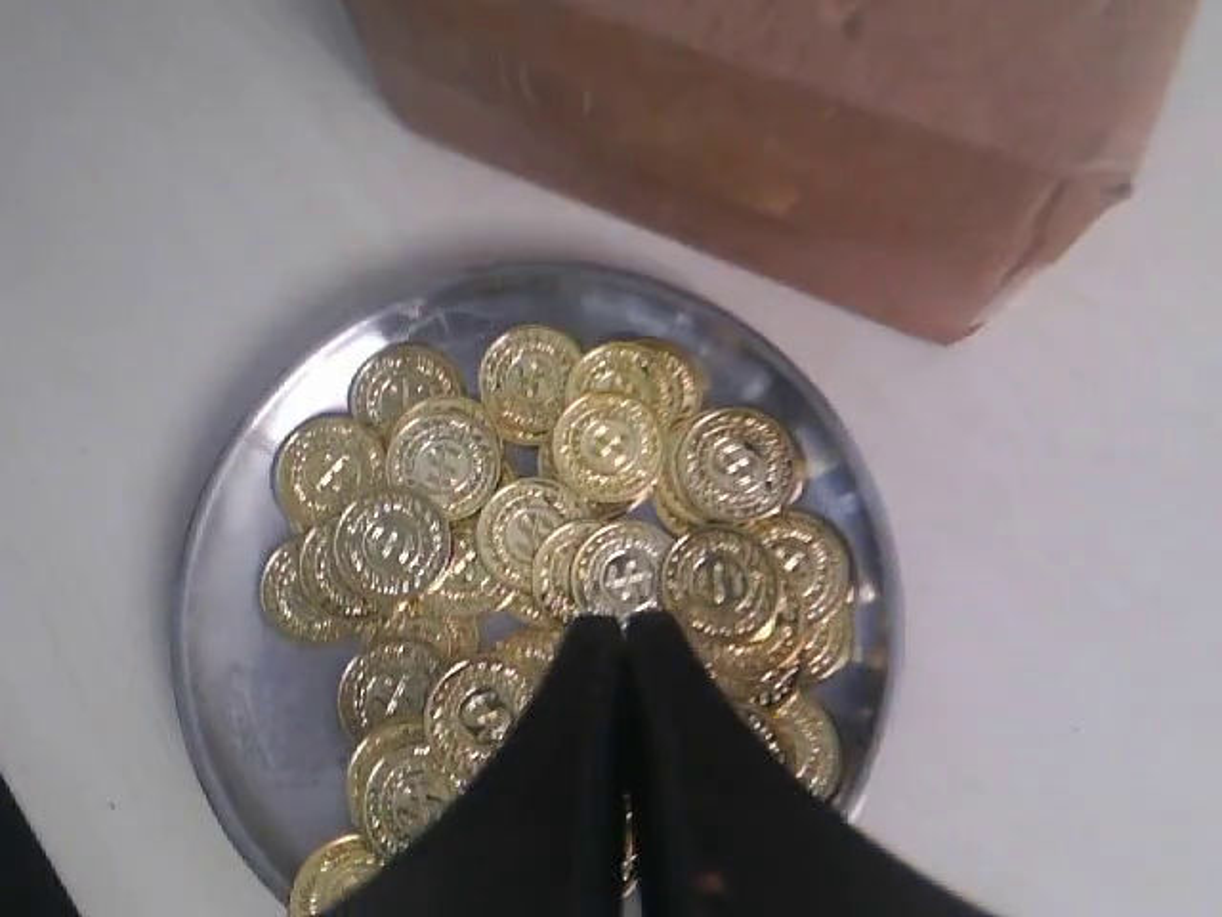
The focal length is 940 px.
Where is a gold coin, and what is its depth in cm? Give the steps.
Position in the image: (329, 459)
Endpoints: (279, 501), (367, 430)
Span in the image = sqrt((367 - 279)^2 + (501 - 430)^2) = 113 px
Real span: about 3.3 cm
Depth = focal length * real span / span in the image = 940 * 3.3 / 113 = 27.5 cm
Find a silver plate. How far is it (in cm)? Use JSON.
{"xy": [270, 746], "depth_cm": 26.7}
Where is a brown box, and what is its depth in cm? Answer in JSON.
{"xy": [892, 157], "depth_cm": 20.5}
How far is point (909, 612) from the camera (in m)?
0.268
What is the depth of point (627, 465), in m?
0.277
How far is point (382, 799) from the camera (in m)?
0.256
